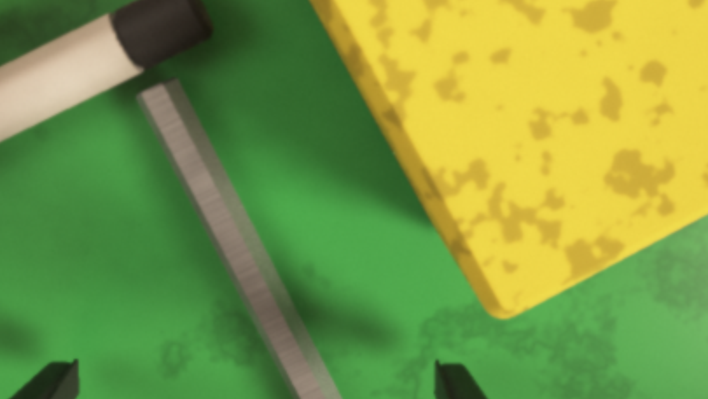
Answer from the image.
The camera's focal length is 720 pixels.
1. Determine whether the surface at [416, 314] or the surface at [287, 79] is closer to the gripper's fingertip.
The surface at [416, 314].
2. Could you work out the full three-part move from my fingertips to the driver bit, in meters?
Right 0.000 meters, up 0.017 meters, back 0.000 meters.
